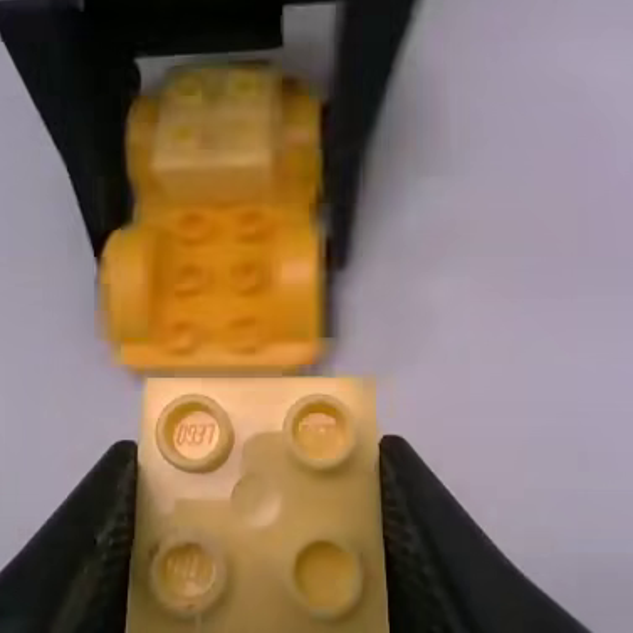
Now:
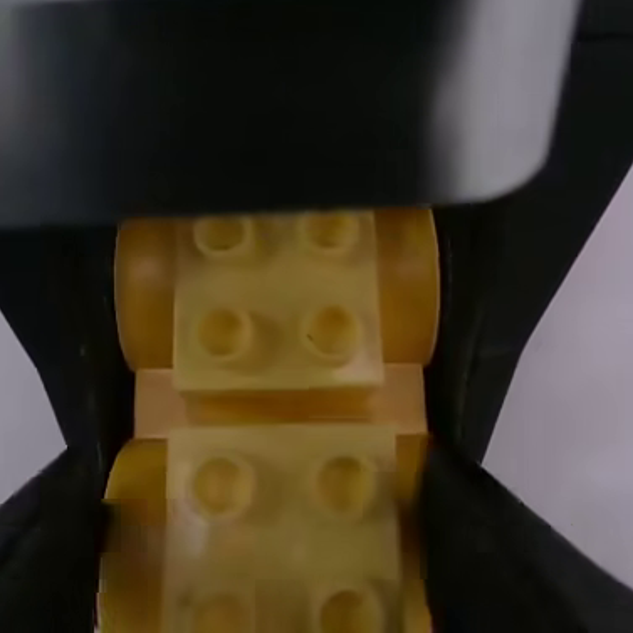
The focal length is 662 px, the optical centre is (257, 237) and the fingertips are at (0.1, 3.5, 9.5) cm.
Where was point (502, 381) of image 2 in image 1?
[346, 180]
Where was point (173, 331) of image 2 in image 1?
[156, 145]
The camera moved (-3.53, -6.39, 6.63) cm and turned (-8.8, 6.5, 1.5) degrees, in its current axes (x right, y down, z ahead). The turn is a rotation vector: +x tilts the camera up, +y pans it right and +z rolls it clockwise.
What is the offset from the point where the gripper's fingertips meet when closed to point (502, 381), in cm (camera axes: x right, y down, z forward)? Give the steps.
In image 1: (346, 180)
Lens distortion: small
With the camera's turn undone = (346, 180) rotated by (8.8, -6.5, -1.5) degrees = (269, 75)
Shift in y = 75 - 381 = -306 px
Pixels from centre = 75 - 237 = -162 px
Depth = (focal length * move down - pixels from centre * move ahead) / shift = (662 * (-6.39) - (-162) * 6.63) / (-306) = (-4230.18 - (-1074.06)) / (-306) = -3156.12 / (-306) = 10.3 cm
Right of the camera = (x - centre x) * depth / focal length = (502 - 257) * 10.3 / 662 = 3.8 cm
Down from the camera = (y - centre y) * depth / focal length = (381 - 237) * 10.3 / 662 = 2.2 cm
From the fingertips = (right, down, depth) - fingertips = (3.8, 2.2, 10.3) - (0.1, 3.5, 9.5) = (3.7, -1.3, 0.8) cm
Between the fingers? maybe
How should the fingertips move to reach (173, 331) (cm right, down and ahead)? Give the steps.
In image 1: (156, 145)
Lens distortion: small
With the camera's turn undone = (156, 145) rotated by (8.8, -6.5, -1.5) degrees = (68, 38)
Shift in y = 38 - 331 = -293 px
Pixels from centre = 38 - 237 = -199 px
Depth = (focal length * move down - pixels from centre * move ahead) / shift = (662 * (-6.39) - (-199) * 6.63) / (-293) = (-4230.18 - (-1319.37)) / (-293) = -2910.81 / (-293) = 9.9 cm
Right of the camera = (x - centre x) * depth / focal length = (173 - 257) * 9.9 / 662 = -1.3 cm
Down from the camera = (y - centre y) * depth / focal length = (331 - 237) * 9.9 / 662 = 1.4 cm
From the fingertips = (right, down, depth) - fingertips = (-1.3, 1.4, 9.9) - (0.1, 3.5, 9.5) = (-1.4, -2.1, 0.4) cm
Between the fingers? maybe
